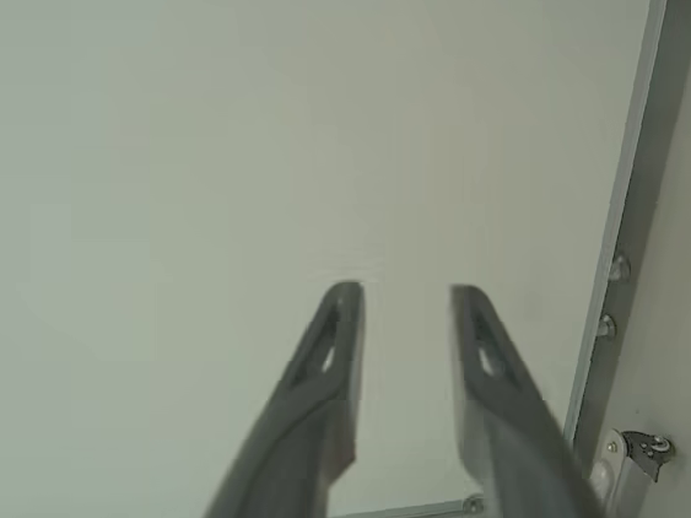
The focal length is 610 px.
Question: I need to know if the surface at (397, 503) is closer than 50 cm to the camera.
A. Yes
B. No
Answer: B

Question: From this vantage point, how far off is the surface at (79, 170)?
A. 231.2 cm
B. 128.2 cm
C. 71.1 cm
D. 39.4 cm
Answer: C

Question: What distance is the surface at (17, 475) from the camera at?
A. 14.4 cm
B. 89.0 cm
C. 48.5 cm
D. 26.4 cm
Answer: B

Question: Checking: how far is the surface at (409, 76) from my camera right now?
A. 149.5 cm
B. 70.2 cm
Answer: B

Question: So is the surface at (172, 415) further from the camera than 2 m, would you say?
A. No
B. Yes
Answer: A

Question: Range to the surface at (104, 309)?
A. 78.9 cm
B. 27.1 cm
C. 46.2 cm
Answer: A

